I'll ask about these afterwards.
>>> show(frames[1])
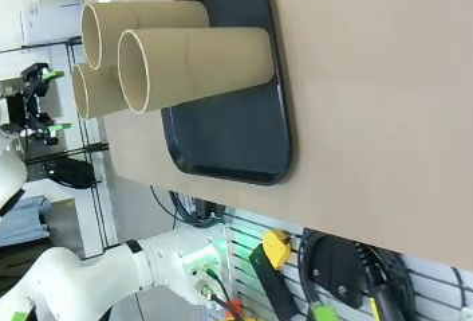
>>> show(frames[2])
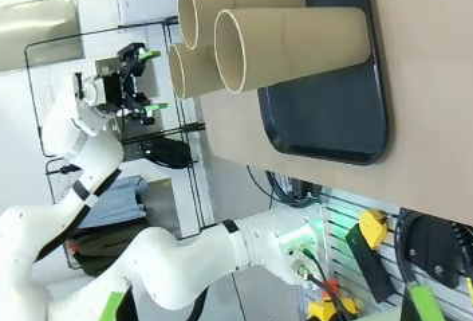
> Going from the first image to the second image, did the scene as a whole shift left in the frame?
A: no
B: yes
A
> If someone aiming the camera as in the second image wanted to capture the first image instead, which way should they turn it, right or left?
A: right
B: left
A
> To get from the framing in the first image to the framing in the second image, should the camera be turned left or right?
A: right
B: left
B
